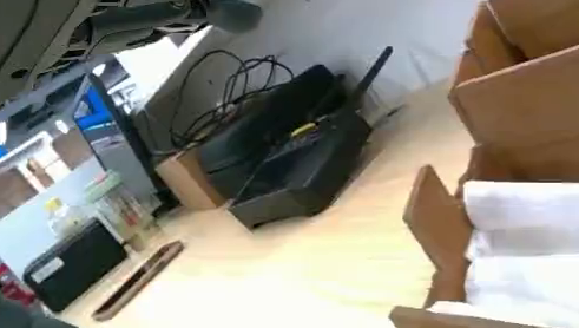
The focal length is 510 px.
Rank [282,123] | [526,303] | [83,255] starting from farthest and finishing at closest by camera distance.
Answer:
[83,255], [282,123], [526,303]

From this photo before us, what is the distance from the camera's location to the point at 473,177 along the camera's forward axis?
18.0 centimetres

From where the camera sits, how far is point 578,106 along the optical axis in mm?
148

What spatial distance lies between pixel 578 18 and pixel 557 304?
0.334 feet

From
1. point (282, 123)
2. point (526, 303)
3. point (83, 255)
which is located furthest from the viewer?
point (83, 255)

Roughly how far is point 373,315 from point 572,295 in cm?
17.2

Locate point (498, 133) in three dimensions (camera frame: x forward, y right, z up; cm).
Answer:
(17.6, 7.3, 1.1)

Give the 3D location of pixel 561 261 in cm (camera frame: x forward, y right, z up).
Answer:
(14.4, 8.0, -2.8)

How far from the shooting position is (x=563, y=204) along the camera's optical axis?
0.472 feet

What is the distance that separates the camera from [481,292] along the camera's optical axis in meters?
0.161

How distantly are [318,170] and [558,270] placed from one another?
15.23 inches

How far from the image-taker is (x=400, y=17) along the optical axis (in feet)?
2.195

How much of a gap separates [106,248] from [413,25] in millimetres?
798

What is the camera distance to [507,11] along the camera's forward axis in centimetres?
19.0

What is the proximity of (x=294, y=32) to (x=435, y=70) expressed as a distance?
0.247 meters

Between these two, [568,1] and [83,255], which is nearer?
[568,1]

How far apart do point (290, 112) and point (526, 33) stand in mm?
555

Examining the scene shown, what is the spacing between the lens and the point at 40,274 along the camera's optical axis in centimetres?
103.8

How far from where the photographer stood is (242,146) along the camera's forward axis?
73.2cm

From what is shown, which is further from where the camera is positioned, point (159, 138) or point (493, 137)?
point (159, 138)

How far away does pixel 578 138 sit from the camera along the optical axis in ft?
0.506

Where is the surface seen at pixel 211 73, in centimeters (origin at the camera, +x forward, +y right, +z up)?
(102.1, -15.2, 17.8)

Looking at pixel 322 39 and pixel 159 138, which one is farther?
pixel 159 138
